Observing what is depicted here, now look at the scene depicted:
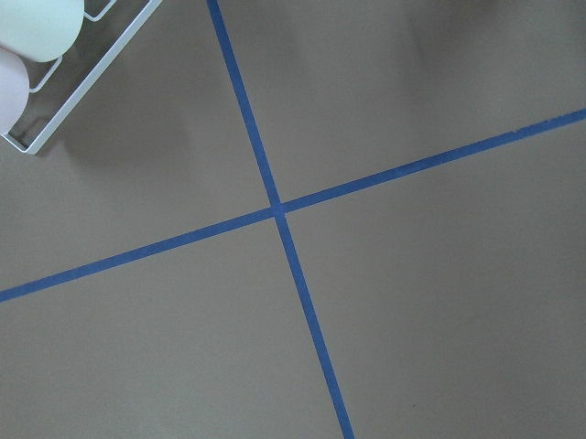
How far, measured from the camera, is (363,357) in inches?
15.91

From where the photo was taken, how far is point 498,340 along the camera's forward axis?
402mm

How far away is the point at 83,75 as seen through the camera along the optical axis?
39.7 cm

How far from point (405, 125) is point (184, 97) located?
208 mm

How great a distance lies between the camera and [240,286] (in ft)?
1.323

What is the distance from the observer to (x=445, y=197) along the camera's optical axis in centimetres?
39.9

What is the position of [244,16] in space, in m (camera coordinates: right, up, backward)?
(-0.046, 0.192, -0.395)

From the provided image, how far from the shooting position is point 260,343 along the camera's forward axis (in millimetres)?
405

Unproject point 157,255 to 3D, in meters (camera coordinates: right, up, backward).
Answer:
(-0.128, -0.032, -0.403)

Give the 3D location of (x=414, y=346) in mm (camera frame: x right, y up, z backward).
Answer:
(114, -118, -403)

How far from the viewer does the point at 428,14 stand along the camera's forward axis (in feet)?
1.292

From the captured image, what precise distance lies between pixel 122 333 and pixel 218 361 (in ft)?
0.313

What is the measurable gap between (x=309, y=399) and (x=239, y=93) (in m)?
0.296

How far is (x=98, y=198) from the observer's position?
0.402 m

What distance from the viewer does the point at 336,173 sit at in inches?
15.71

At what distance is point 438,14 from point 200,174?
0.875 ft

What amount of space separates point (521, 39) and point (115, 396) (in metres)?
0.509

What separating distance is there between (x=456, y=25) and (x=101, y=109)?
340 millimetres
